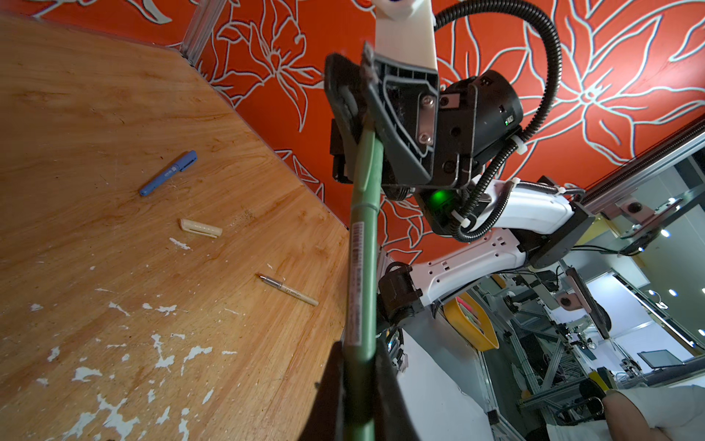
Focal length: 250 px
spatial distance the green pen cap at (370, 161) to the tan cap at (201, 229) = 36.9 centimetres
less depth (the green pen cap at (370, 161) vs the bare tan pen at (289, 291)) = The green pen cap
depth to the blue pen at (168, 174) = 39.5 centimetres
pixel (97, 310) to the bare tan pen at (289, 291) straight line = 23.4 centimetres
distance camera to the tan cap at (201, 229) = 38.0 centimetres
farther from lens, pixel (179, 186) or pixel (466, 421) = Pixel (466, 421)
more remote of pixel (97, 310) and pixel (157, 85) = Pixel (157, 85)
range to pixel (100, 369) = 23.0 centimetres
